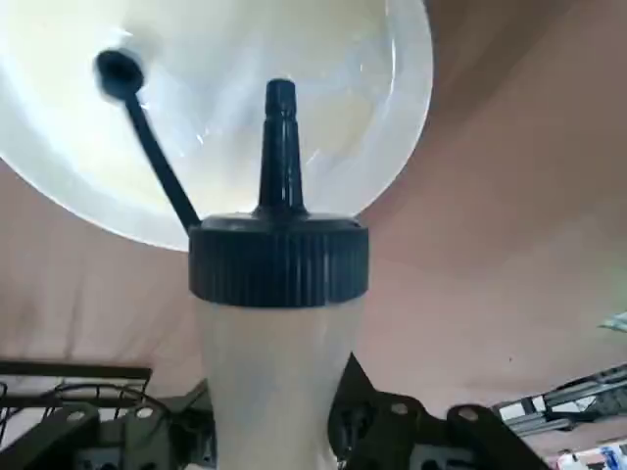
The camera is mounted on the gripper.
From where the picture was taken, the plate seen at (393, 117) is about 17cm away.
Between point (138, 107) and the bottle seen at (279, 353), the nearer to the camera turns out to be the bottle seen at (279, 353).
Between the plate seen at (393, 117) and the bottle seen at (279, 353), the distance is 13cm.
The range from the camera to point (378, 291) is 34cm.
Weighing point (606, 211) against point (122, 339) for camera distance, the nearer is point (606, 211).
